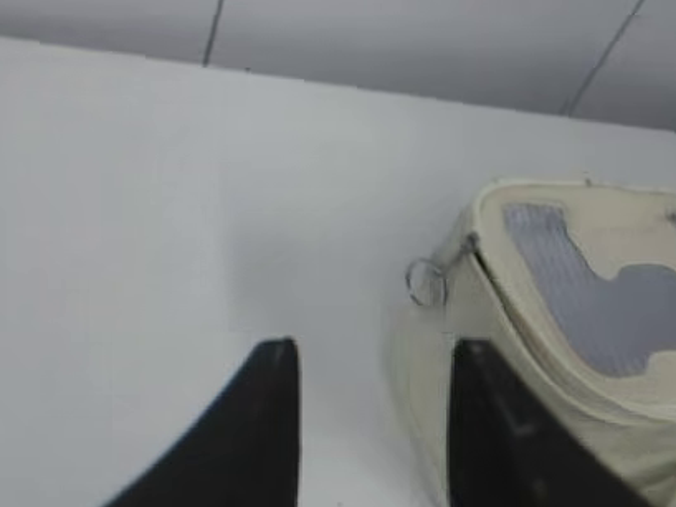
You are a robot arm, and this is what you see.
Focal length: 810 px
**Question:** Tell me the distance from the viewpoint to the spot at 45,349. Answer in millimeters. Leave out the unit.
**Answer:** 457

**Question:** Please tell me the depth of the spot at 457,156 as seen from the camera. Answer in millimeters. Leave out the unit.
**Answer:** 677

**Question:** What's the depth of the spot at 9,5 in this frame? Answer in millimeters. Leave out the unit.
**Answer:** 636

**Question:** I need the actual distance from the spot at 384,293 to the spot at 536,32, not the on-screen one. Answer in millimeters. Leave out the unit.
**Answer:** 335

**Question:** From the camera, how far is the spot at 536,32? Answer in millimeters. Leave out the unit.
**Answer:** 739

